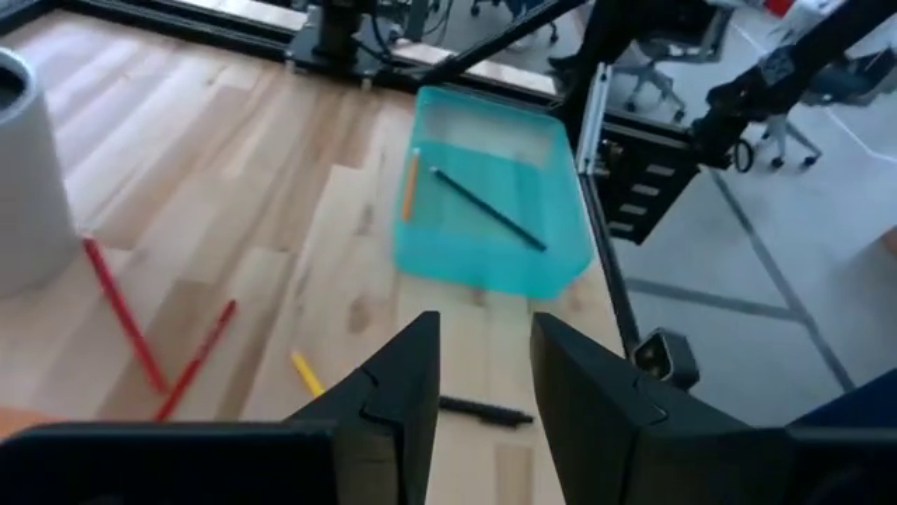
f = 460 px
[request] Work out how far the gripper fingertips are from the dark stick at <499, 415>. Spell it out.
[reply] twenty-seven centimetres
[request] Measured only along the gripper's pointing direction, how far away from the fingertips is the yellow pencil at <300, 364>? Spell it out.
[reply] twenty centimetres
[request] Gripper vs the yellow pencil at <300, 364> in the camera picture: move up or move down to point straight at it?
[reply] down
